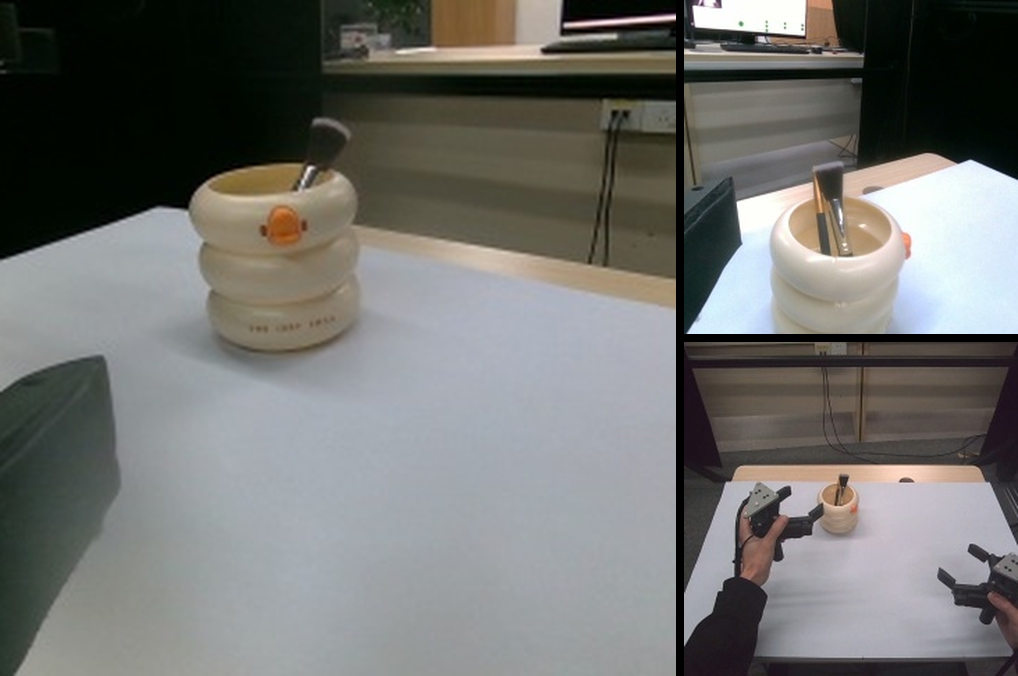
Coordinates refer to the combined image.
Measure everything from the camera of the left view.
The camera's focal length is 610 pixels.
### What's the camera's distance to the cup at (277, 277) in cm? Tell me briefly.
35.3 cm, roughly.

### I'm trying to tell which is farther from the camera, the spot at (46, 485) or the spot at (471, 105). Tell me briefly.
The spot at (471, 105).

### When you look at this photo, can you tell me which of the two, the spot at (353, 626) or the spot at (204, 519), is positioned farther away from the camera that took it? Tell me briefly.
The spot at (204, 519) is the farther one.

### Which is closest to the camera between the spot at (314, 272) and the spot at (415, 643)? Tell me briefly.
That's the spot at (415, 643).

